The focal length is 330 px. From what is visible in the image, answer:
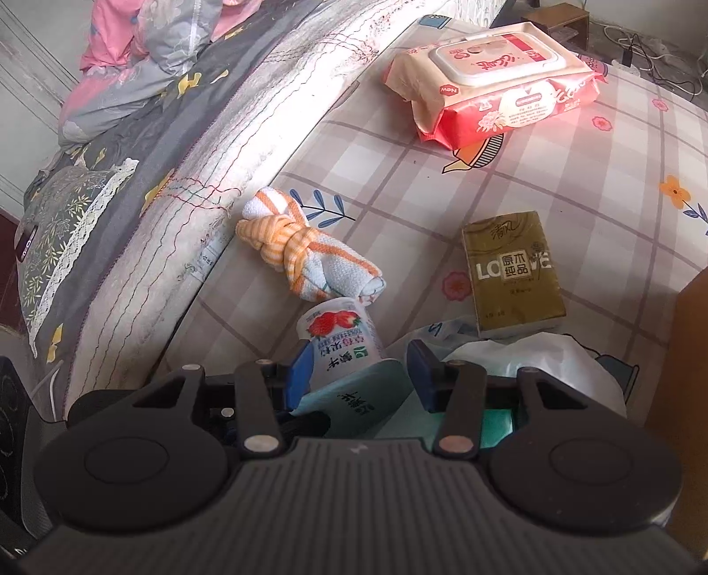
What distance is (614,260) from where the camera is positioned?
186mm

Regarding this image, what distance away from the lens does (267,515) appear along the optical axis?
3.9 cm

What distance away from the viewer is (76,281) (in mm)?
307

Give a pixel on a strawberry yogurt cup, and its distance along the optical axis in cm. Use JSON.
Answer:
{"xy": [341, 332], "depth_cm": 18.1}

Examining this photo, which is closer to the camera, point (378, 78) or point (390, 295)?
point (390, 295)

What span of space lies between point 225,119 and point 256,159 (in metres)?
0.104

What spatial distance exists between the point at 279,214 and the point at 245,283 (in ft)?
0.246

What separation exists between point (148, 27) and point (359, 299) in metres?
0.788

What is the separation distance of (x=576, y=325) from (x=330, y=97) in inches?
12.45

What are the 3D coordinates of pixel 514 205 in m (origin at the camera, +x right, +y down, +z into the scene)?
(0.118, -0.050, 0.230)

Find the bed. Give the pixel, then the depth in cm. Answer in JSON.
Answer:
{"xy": [177, 133], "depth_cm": 36.8}

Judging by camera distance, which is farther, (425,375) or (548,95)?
(548,95)

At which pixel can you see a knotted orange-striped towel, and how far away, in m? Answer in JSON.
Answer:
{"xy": [310, 257], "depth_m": 0.222}

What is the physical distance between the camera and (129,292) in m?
0.239

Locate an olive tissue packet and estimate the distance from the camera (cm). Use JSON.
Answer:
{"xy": [513, 274], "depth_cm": 18.2}

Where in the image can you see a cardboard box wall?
(690, 354)

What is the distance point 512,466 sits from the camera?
1.89 inches

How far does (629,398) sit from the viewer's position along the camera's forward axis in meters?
0.148

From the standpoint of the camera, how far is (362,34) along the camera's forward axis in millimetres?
327

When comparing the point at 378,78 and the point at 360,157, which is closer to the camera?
the point at 360,157

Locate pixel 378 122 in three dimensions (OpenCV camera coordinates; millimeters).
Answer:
(19, -144, 304)

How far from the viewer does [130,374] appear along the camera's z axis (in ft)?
0.804
